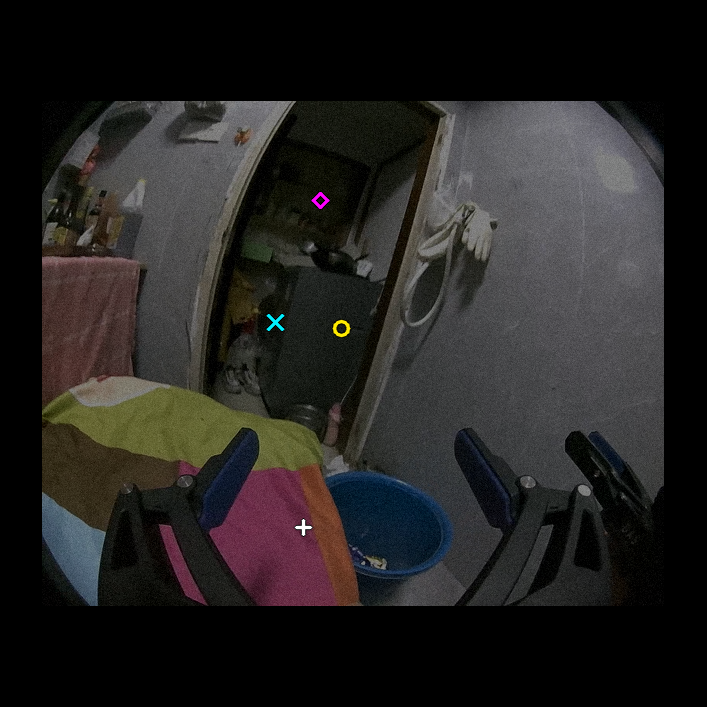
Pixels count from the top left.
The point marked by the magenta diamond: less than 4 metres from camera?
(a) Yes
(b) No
(a) Yes
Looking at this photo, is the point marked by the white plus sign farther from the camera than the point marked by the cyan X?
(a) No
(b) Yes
(a) No
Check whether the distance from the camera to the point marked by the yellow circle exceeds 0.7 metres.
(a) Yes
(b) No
(a) Yes
